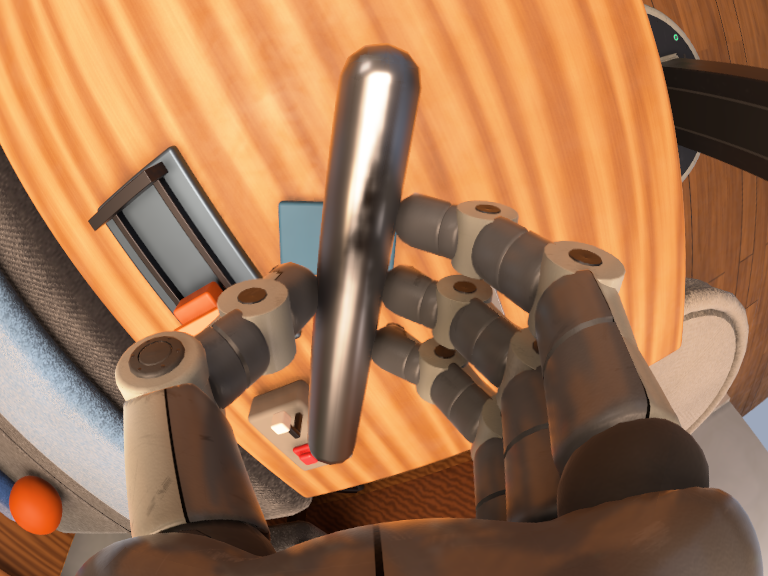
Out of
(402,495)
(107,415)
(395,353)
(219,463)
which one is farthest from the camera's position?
(402,495)

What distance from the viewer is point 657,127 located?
0.34 metres

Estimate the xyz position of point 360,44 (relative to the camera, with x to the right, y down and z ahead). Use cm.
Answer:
(-2.1, -21.9, 29.7)

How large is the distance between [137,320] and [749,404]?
4.02m

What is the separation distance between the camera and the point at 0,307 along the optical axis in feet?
1.45

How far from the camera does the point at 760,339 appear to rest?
171.8 centimetres

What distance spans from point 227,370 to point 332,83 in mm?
298

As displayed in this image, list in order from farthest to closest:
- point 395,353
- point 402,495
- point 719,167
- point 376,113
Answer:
point 402,495 → point 719,167 → point 395,353 → point 376,113

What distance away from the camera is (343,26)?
11.32 inches

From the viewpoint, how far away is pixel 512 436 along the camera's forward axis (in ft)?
0.29

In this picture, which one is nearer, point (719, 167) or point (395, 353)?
point (395, 353)

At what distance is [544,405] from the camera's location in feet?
0.28

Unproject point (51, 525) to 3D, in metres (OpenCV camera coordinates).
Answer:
(-1.123, 0.802, 0.763)

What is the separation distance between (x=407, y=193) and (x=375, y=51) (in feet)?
0.89

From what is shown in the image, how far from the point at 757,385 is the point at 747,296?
133.9 cm

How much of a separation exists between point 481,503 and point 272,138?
34.2 cm

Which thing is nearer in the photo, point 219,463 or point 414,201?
point 219,463

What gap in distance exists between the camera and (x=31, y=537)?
3.441 feet

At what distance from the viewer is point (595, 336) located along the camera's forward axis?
6.3 centimetres

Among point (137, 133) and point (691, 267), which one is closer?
point (137, 133)

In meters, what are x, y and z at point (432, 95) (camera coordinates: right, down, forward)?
(0.045, -0.180, 0.325)

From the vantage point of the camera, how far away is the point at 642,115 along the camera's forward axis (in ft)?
1.09

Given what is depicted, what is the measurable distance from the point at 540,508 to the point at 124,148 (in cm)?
44.4
